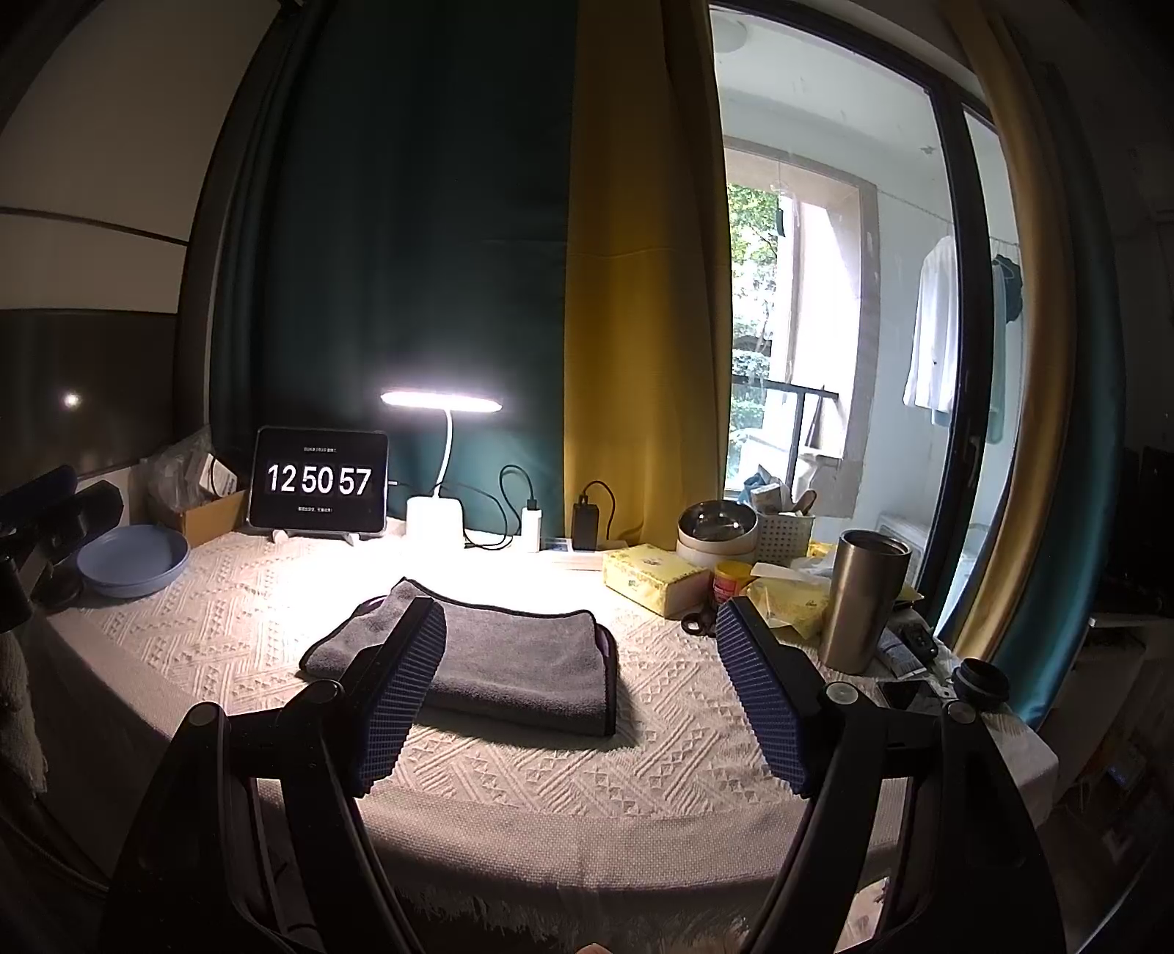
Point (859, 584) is 12 cm above the work surface.
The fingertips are 22 cm off the work surface.
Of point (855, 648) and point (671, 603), point (671, 603) is lower.
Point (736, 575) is 6 cm above the work surface.
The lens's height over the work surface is 29 cm.
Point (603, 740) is 0 cm above the work surface.
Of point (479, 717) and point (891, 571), point (479, 717) is lower.
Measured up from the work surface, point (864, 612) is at 9 cm.
